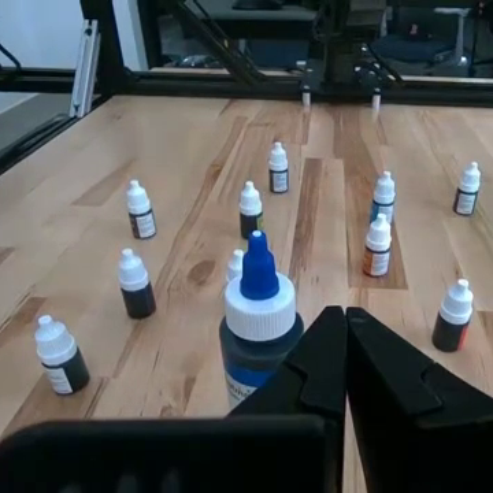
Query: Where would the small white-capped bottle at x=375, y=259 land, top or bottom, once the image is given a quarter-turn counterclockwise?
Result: Top.
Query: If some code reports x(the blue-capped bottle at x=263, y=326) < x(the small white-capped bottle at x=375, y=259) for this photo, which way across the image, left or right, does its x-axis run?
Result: Right.
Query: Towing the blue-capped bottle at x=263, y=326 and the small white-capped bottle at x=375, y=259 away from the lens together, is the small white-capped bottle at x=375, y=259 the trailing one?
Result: No.
